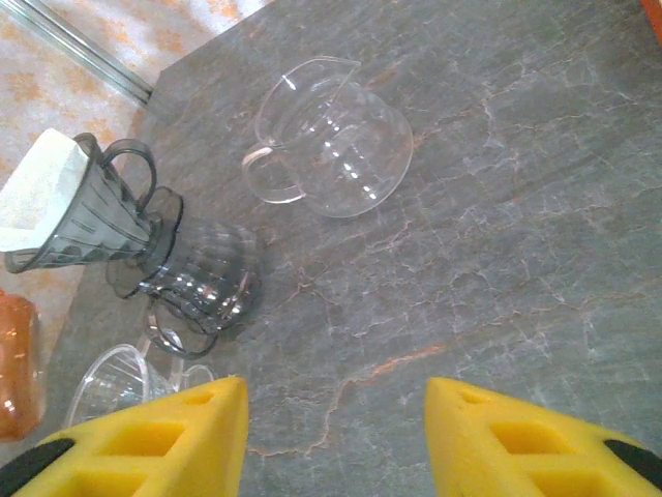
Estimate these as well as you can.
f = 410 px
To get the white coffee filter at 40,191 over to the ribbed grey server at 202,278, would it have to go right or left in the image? right
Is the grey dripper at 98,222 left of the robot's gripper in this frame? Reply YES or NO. YES.
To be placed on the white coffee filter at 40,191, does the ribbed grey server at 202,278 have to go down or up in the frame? up
